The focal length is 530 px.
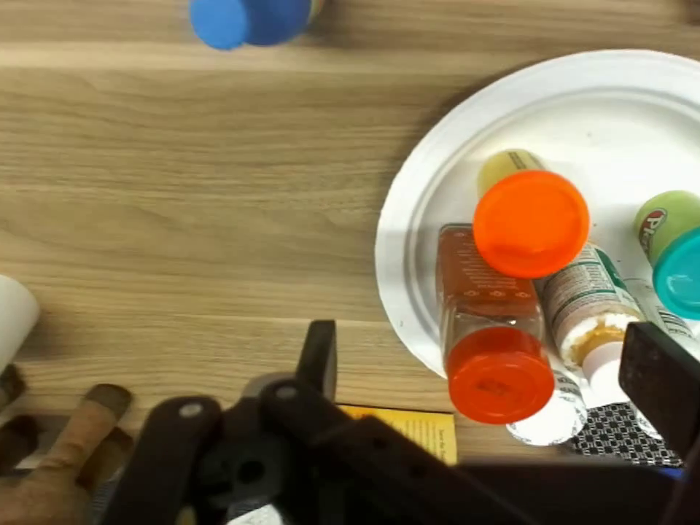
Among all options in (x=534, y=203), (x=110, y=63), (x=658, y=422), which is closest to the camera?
(x=658, y=422)

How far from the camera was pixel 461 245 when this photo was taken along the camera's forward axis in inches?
10.83

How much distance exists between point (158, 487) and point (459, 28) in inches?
8.99

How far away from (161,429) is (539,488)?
0.227 ft

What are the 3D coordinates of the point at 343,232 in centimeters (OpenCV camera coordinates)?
(-0.4, -1.7, 31.1)

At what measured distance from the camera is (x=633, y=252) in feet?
0.972

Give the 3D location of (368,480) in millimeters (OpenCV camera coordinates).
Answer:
(3, 34, 83)

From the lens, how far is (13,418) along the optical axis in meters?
0.426

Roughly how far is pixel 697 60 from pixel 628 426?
0.694 ft

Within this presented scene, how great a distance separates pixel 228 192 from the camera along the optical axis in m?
0.304

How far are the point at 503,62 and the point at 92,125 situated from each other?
21.3cm

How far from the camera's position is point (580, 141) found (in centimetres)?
26.6

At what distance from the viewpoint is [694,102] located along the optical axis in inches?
9.16

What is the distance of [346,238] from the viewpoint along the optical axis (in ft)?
1.024

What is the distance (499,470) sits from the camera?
94 millimetres

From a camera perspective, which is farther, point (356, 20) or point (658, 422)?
point (356, 20)

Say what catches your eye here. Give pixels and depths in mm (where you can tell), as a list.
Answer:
- blue bottle [261,18]
- tray [634,138]: 262 mm
- bench [130,182]: 307 mm

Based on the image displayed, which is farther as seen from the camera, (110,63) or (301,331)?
(301,331)
